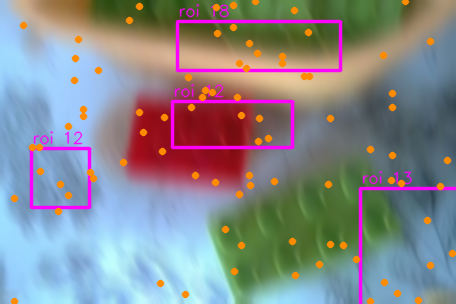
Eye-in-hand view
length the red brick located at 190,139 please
around 0.048 m
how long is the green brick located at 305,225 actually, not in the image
around 0.063 m
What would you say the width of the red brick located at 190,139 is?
around 0.032 m
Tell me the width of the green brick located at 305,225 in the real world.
around 0.031 m
